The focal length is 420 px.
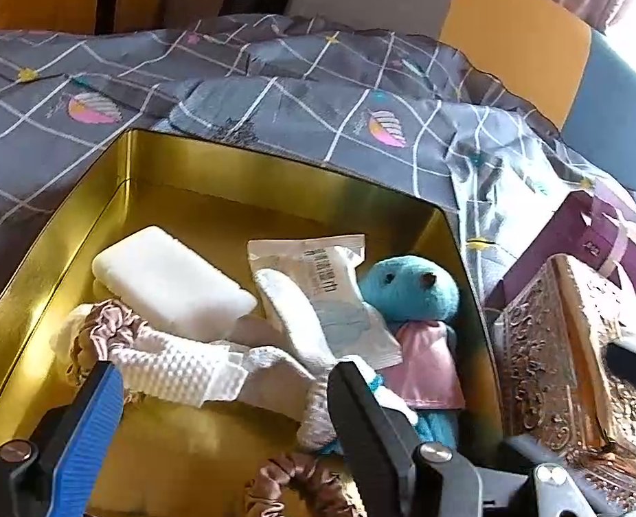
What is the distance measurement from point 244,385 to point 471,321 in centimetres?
16.2

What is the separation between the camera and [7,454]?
6.0cm

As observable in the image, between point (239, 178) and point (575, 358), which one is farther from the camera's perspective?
point (239, 178)

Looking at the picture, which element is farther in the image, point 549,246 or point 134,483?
point 549,246

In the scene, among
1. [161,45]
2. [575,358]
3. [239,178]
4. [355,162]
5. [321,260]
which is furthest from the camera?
[161,45]

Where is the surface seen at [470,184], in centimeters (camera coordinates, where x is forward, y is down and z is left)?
(54.6, -9.8, -21.2)

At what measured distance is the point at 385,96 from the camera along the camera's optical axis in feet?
1.778

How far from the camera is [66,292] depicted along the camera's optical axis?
0.236 metres

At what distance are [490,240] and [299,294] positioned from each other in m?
0.307

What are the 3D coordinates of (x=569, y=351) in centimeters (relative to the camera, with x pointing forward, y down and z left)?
(22.4, 5.6, -15.9)

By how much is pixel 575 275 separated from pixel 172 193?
328mm

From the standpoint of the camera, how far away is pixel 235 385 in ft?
0.616

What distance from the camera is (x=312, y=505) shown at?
0.616 feet

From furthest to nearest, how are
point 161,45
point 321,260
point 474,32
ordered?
point 474,32
point 161,45
point 321,260

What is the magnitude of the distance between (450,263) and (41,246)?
287mm

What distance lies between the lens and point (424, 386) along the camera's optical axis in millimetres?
244

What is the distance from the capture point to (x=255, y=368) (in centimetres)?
20.0

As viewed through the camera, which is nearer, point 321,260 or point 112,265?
point 112,265

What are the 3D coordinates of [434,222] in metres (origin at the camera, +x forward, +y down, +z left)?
(0.358, -0.030, -0.102)

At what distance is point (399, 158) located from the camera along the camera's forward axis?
0.525 meters

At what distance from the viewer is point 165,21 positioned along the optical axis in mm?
1238

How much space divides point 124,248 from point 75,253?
41mm

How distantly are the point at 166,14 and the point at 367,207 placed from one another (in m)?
1.309
